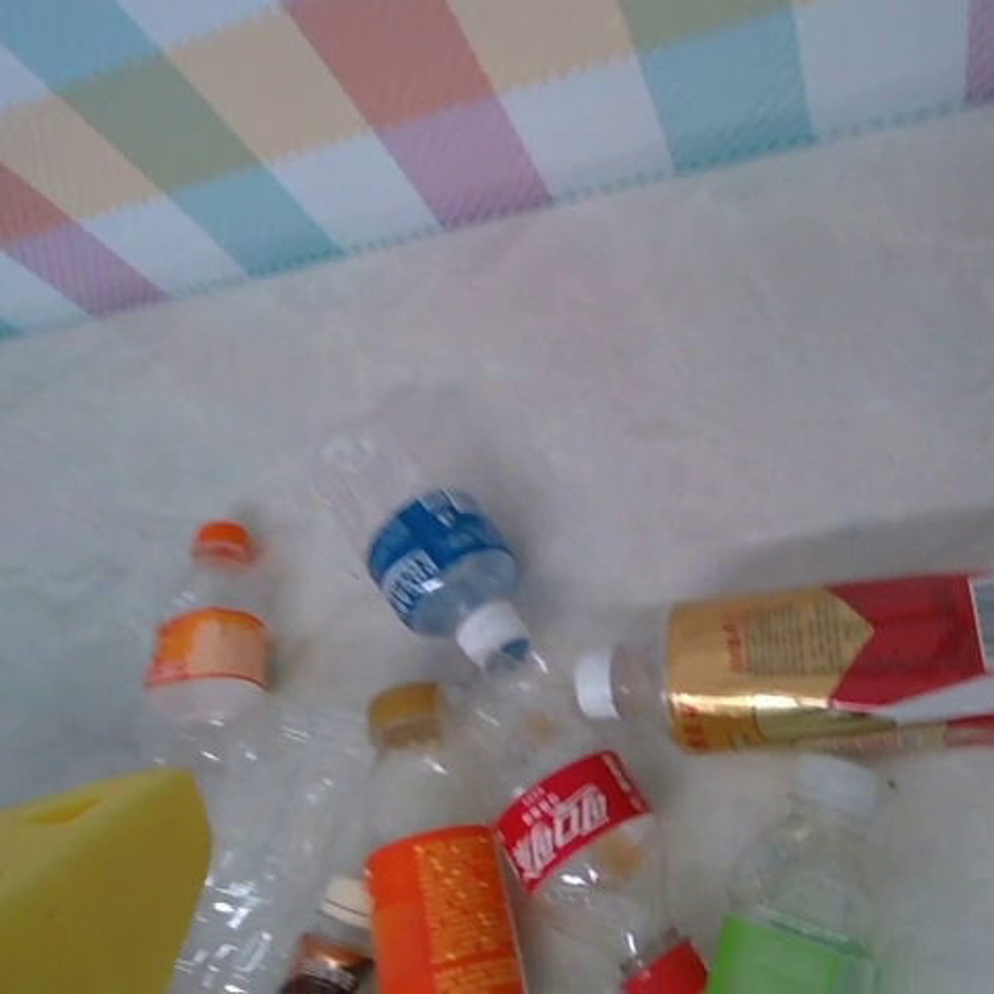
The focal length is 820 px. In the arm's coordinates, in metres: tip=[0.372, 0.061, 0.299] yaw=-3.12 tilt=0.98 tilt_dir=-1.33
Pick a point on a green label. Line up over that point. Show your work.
Green label: pixel (763, 957)
Spot straight below the gripper: (815, 890)
Gap right in the image ≈ -0.018 m
Gap up in the image ≈ -0.022 m
Image right, in the arm's axes = (cos(yaw), sin(yaw)) = (cos(-3.12), sin(-3.12)) = (-1.000, -0.022)
Image up, in the arm's axes = (-sin(yaw), cos(yaw)) = (0.022, -1.000)
Move = gap right × image right + gap up × image up = -0.018 × (-1.000, -0.022) + (-0.022) × (0.022, -1.000) = (0.018, 0.022) m
Goal = tip + move = (0.372, 0.061) + (0.018, 0.022) = (0.390, 0.083) m
Length of the move = √(0.018² + 0.022²) = 0.028 m
Already lined up (within 0.02 m)? 0.028 ≥ 0.02, so no
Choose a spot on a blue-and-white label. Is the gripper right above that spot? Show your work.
Blue-and-white label: pixel (442, 529)
Spot straight below the gripper: (815, 890)
Gap right in the image ≈ -0.155 m
Gap up in the image ≈ 0.161 m
Image right, in the arm's axes = (cos(yaw), sin(yaw)) = (cos(-3.12), sin(-3.12)) = (-1.000, -0.022)
Image up, in the arm's axes = (-sin(yaw), cos(yaw)) = (0.022, -1.000)
Move = gap right × image right + gap up × image up = -0.155 × (-1.000, -0.022) + 0.161 × (0.022, -1.000) = (0.159, -0.158) m
Goal = tip + move = (0.372, 0.061) + (0.159, -0.158) = (0.531, -0.097) m
Length of the move = √(0.159² + (-0.158)²) = 0.224 m
Lined up (within 0.02 m)? 0.224 ≥ 0.02, so no
